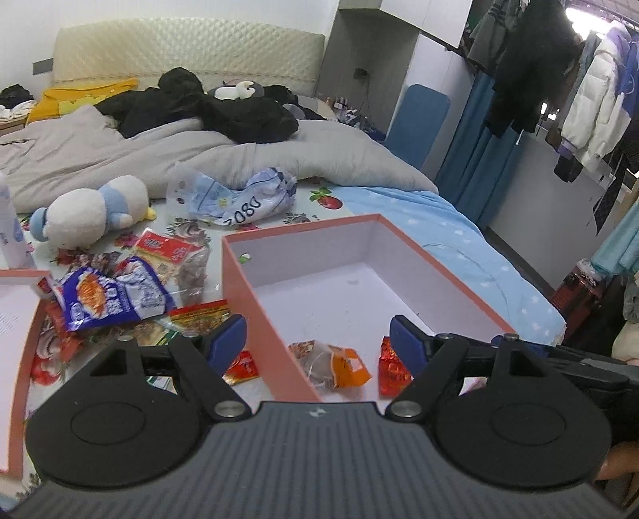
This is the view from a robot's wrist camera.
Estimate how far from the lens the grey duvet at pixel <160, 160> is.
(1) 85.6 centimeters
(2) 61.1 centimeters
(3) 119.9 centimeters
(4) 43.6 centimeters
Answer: (2)
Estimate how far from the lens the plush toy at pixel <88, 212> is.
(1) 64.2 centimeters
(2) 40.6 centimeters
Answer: (2)
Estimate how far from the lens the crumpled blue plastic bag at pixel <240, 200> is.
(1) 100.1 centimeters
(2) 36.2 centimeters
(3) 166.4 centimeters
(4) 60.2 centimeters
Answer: (4)
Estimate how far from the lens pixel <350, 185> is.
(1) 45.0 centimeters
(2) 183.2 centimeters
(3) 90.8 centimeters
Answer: (3)
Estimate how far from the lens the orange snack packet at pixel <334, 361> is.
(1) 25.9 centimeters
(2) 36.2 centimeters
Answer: (2)
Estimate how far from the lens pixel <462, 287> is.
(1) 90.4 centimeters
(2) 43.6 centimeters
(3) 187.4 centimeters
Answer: (2)
